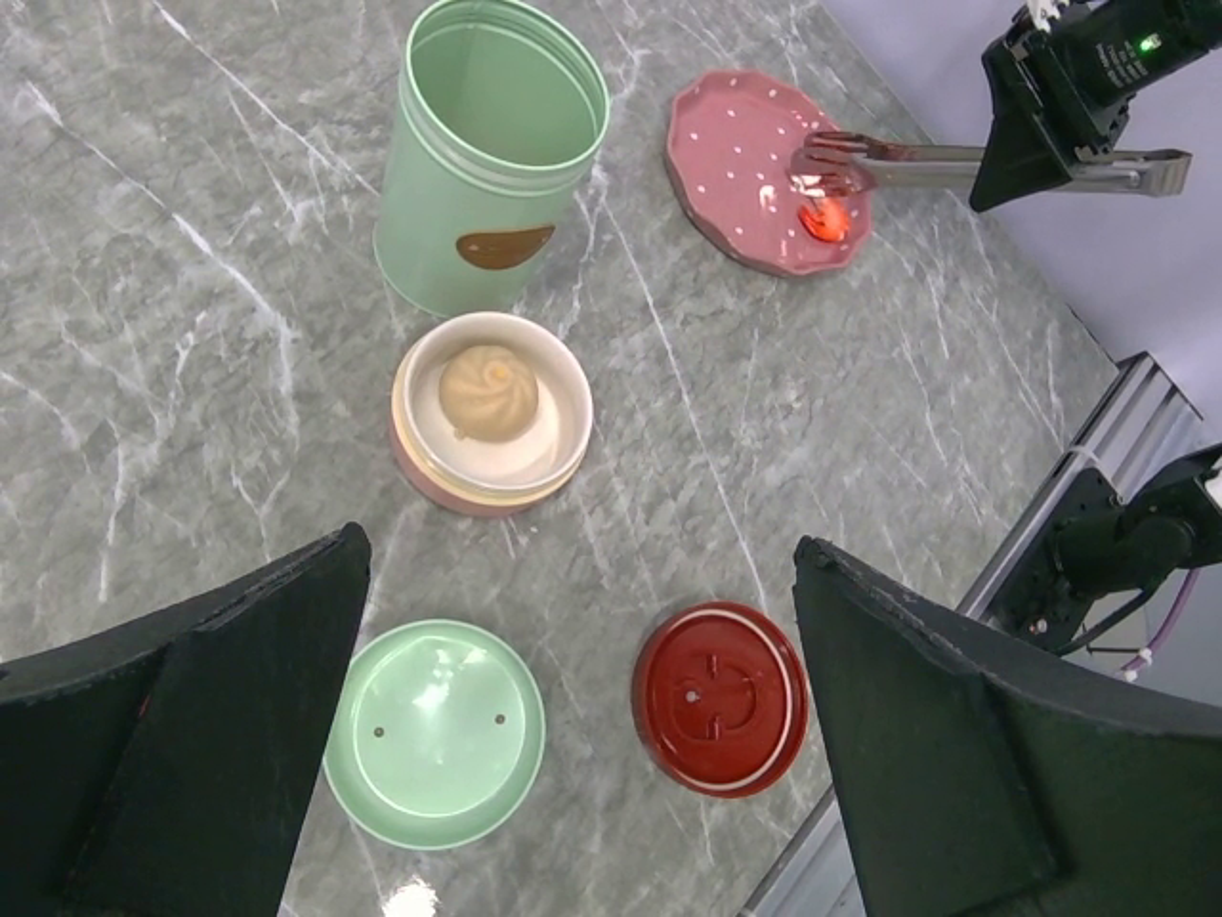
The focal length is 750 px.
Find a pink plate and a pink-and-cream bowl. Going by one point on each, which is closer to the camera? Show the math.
Pink plate: at (739, 123), depth ≈ 63.2 cm
Pink-and-cream bowl: at (468, 476), depth ≈ 41.1 cm
Depths: 41.1 < 63.2
Answer: pink-and-cream bowl
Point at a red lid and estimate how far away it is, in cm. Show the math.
Position in the image: (718, 682)
Edge pixels: (720, 602), (720, 795)
Apparent span = 795 - 602 = 193 px
True span ≈ 11.6 cm
Depth = focal length × true span / apparent span = 750 × 11.6 / 193 = 45.1 cm
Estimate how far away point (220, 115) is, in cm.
47.1
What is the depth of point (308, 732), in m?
0.121
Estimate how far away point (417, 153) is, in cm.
36.8
